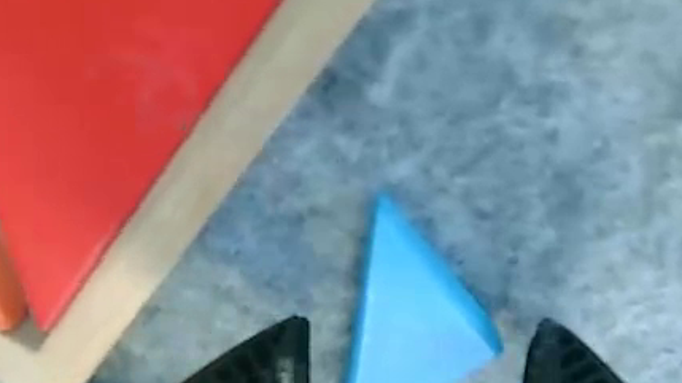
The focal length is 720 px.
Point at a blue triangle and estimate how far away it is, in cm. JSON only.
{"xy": [425, 334], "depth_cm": 11.8}
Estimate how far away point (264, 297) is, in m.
0.124
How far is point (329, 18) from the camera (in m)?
0.095
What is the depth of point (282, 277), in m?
0.122
